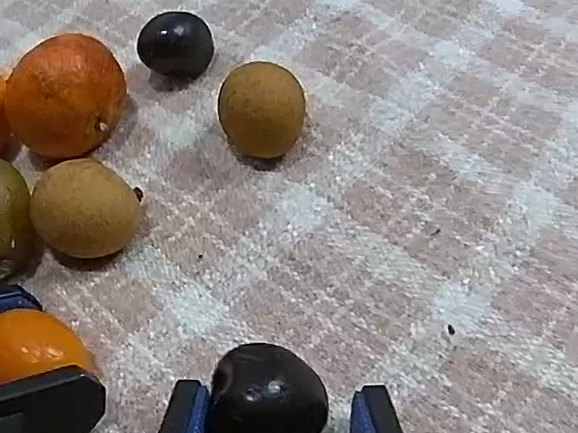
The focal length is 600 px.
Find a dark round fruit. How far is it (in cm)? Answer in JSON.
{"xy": [269, 403], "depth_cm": 11.0}
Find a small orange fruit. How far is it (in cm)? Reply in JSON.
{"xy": [33, 345], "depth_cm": 12.3}
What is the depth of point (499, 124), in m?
0.162
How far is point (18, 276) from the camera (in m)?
0.157
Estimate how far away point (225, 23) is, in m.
0.204
